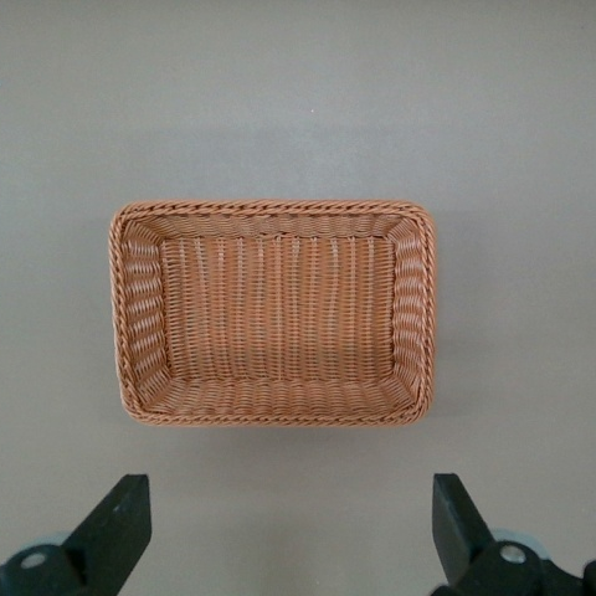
[request] I'm aiming for the brown basket at pixel <273, 313>: left or right from here?
[reply] left
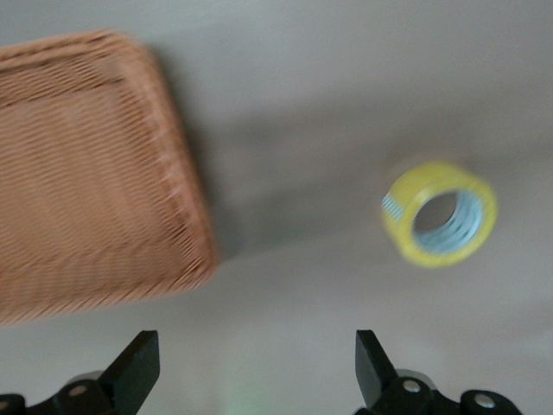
[request] I'm aiming for the brown basket at pixel <86, 173>: left or right from here?
[reply] left
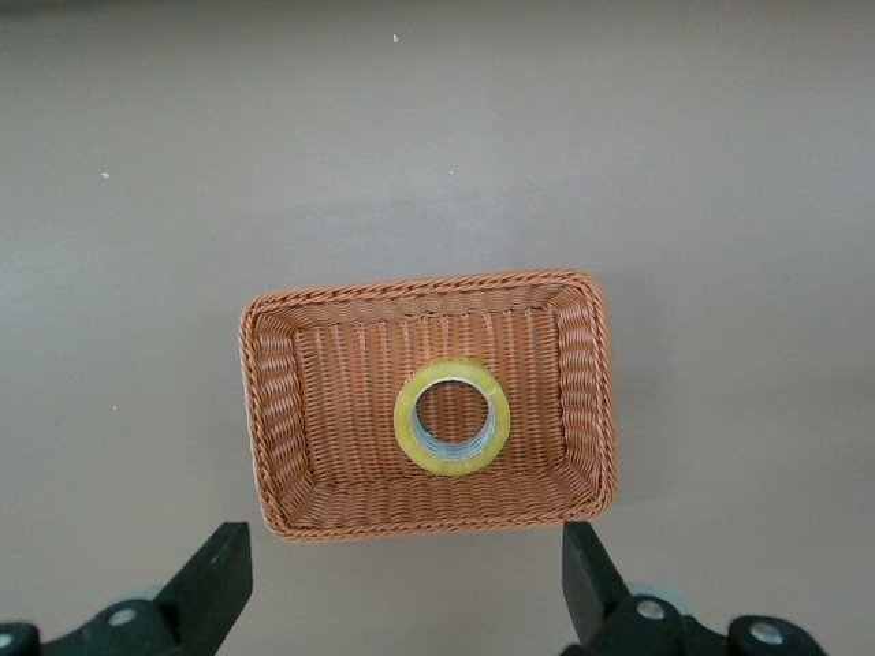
[request] I'm aiming for the tape at pixel <450, 416>: left or right from here?
[reply] right
